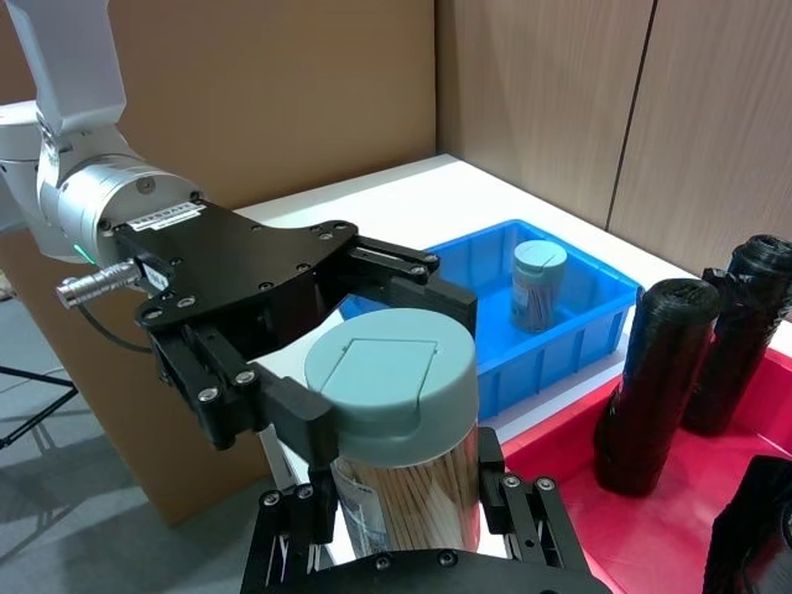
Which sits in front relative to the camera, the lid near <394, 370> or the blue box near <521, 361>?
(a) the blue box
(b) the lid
(b)
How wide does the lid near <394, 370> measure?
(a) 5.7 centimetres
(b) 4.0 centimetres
(b)
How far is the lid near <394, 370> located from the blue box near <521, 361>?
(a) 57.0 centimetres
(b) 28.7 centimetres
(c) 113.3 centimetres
(b)
